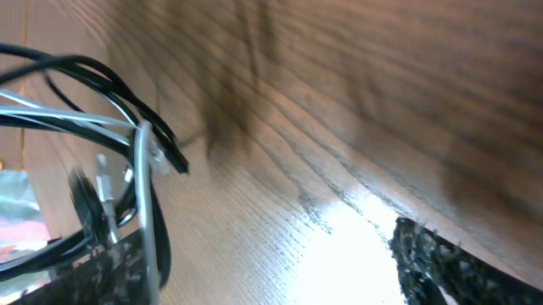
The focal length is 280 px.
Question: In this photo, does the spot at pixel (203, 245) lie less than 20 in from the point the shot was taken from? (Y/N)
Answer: Y

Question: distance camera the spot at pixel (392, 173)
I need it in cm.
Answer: 12.2 cm or so.

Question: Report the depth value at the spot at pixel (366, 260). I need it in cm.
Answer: 13.2 cm from the camera.

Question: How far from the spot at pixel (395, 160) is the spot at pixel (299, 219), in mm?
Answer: About 63 mm apart.

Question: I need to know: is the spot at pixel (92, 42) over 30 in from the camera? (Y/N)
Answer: N

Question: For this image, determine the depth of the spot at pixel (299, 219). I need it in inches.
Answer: Estimated at 6.2 in.

